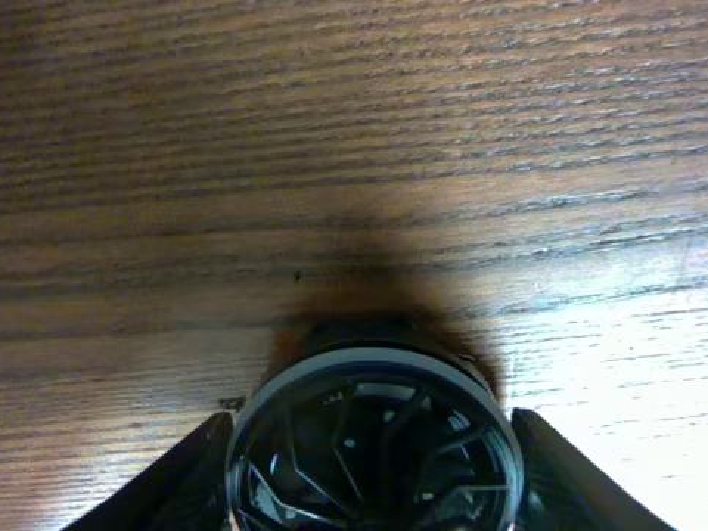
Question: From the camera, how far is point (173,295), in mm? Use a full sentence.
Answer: The distance between the lens and point (173,295) is 100 mm.

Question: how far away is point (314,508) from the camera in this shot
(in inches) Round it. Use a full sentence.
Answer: Measured from the camera, point (314,508) is 3 in away.

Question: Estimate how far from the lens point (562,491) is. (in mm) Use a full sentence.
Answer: Relative to the camera, point (562,491) sits at a depth of 69 mm.

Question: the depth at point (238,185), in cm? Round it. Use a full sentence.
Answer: Relative to the camera, point (238,185) sits at a depth of 9 cm.

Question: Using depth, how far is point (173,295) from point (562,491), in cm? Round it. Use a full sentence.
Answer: Point (173,295) and point (562,491) sit about 8 cm from each other.

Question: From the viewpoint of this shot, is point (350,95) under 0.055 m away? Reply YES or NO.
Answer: NO

